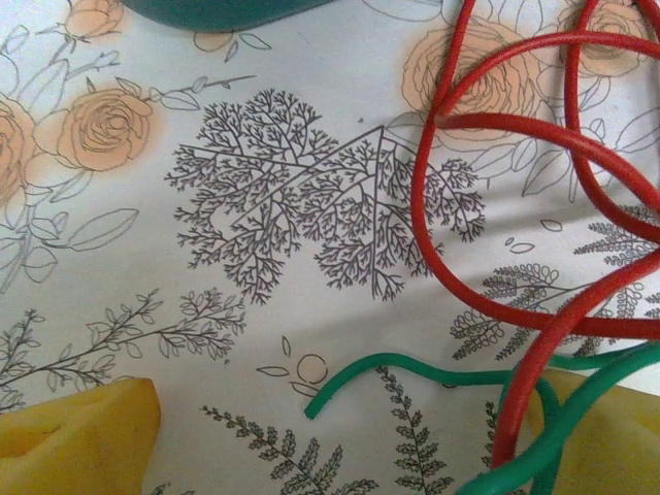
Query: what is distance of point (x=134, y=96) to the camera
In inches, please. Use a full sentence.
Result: From the lens, point (x=134, y=96) is about 4.6 inches away.
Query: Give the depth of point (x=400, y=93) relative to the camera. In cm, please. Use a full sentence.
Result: Along the camera's viewing axis, point (x=400, y=93) is 11.4 centimeters out.
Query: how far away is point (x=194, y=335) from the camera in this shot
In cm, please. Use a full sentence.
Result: The distance from the camera to point (x=194, y=335) is 10.1 centimeters.
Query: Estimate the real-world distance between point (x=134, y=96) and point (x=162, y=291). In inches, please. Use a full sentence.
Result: From point (x=134, y=96) to point (x=162, y=291) it is 2.3 inches.
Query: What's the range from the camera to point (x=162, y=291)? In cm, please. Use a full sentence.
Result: Relative to the camera, point (x=162, y=291) sits at a depth of 10.4 centimeters.
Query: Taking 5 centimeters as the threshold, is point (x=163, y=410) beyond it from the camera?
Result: Yes.
